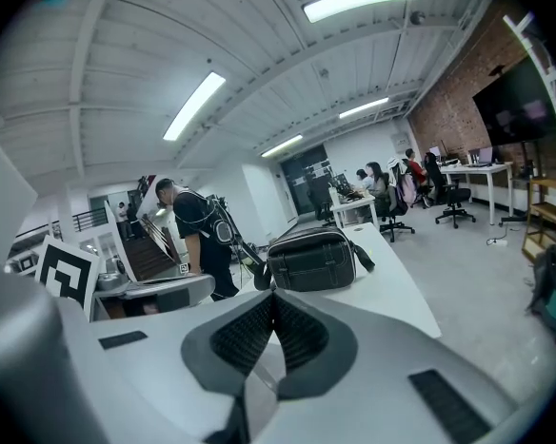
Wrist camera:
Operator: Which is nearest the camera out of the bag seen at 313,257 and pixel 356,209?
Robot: The bag seen at 313,257.
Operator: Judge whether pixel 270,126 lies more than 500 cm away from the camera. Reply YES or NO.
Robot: NO.
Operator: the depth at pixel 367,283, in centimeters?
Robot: 35.0 cm.
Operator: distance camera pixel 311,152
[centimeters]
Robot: 451.5 cm.
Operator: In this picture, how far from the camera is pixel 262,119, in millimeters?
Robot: 2632 mm.
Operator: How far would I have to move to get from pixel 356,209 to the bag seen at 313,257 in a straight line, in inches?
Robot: 84.9 in.
